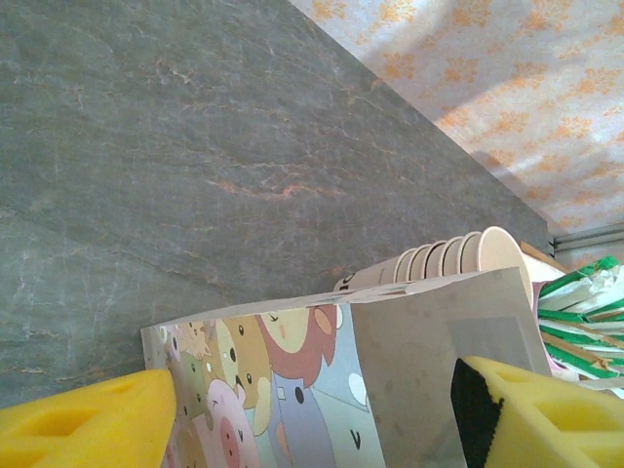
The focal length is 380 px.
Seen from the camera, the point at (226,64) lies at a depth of 0.446 meters.
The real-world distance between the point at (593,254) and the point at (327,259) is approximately 0.740 meters.
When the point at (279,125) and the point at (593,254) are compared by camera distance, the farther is the point at (593,254).
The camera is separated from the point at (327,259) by 0.466 meters.
